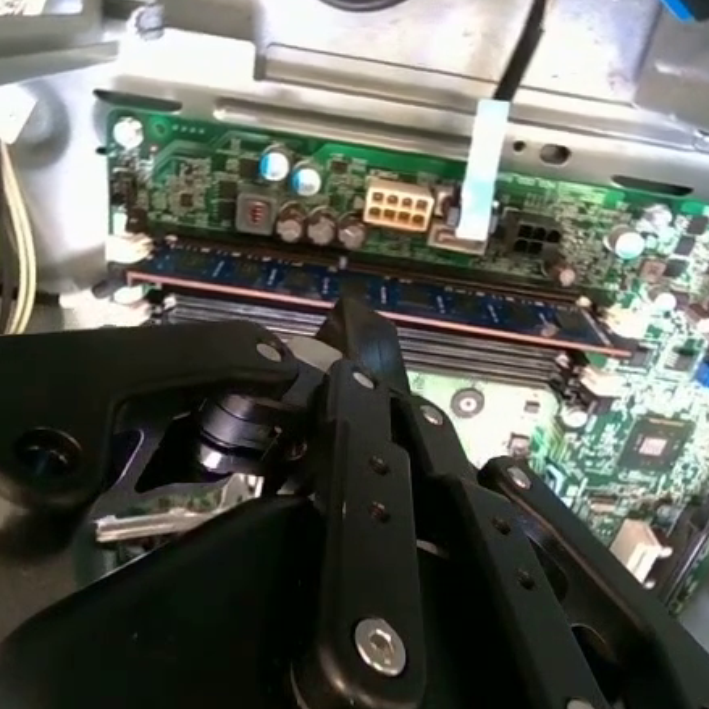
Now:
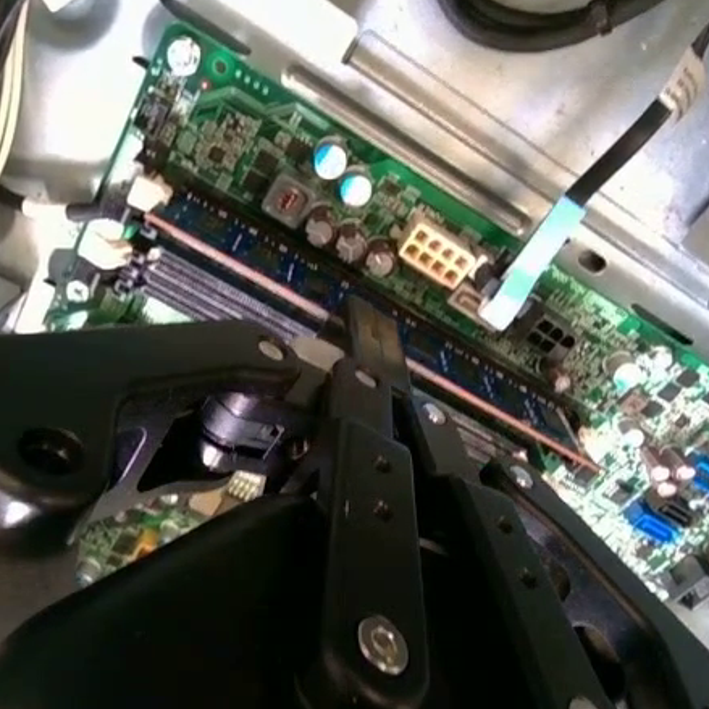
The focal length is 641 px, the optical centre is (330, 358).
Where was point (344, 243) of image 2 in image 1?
[314, 230]
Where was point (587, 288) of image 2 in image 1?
[556, 181]
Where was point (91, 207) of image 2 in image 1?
[107, 282]
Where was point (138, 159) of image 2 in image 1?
[127, 229]
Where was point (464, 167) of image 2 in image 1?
[402, 120]
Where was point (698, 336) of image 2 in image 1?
[697, 181]
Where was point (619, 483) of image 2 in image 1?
[677, 351]
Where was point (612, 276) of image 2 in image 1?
[582, 160]
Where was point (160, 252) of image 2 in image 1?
[174, 298]
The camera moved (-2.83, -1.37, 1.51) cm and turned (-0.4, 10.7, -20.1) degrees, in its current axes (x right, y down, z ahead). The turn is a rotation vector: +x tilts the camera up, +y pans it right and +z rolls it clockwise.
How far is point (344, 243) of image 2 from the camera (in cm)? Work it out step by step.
In image 1: (314, 230)
Lens distortion: small
With the camera's turn undone = (314, 230) rotated by (0.4, -10.7, 20.1) degrees = (242, 205)
Shift in x = 242 - 344 = -102 px
Pixels from centre = 242 - 330 = -88 px
Depth = (focal length * move right - pixels from centre * move ahead) / shift = (641 * (-2.83) - (-88) * 1.51) / (-102) = (-1814.03 - (-132.88)) / (-102) = -1681.15 / (-102) = 16.5 cm
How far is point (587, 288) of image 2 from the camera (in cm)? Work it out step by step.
In image 1: (556, 181)
Lens distortion: small
With the camera's turn undone = (556, 181) rotated by (0.4, -10.7, 20.1) degrees = (475, 250)
Shift in x = 475 - 587 = -112 px
Pixels from centre = 475 - 330 = 145 px
Depth = (focal length * move right - pixels from centre * move ahead) / shift = (641 * (-2.83) - 145 * 1.51) / (-112) = (-1814.03 - 218.95) / (-112) = -2032.98 / (-112) = 18.2 cm
